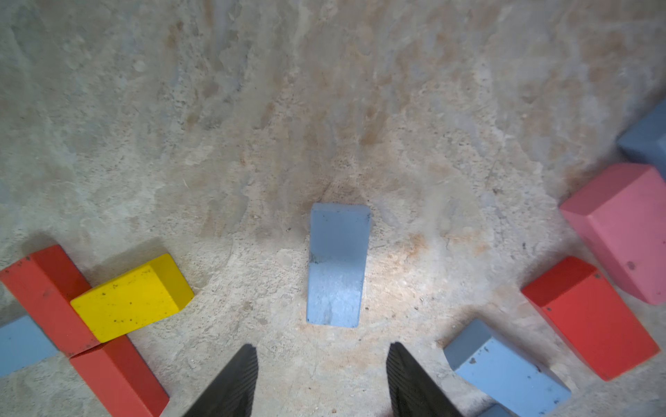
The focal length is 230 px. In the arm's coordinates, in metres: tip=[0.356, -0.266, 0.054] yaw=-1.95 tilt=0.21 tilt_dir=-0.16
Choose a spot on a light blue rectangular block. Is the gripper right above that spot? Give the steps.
Light blue rectangular block: pixel (337, 266)
Going straight down, the gripper lands at: (325, 310)
Offset right in the image ≈ 0.006 m
Offset up in the image ≈ 0.024 m
Image right, in the arm's axes = (cos(yaw), sin(yaw)) = (cos(-1.95), sin(-1.95)) = (-0.370, -0.929)
Image up, in the arm's axes = (-sin(yaw), cos(yaw)) = (0.929, -0.370)
Move = offset right × image right + offset up × image up = 0.006 × (-0.370, -0.929) + 0.024 × (0.929, -0.370) = (0.020, -0.014) m
New position = tip + move = (0.356, -0.266) + (0.020, -0.014) = (0.376, -0.280) m
Length of the move = √(0.020² + (-0.014)²) = 0.024 m
Lined up (within 0.02 m)? 0.024 ≥ 0.02, so no
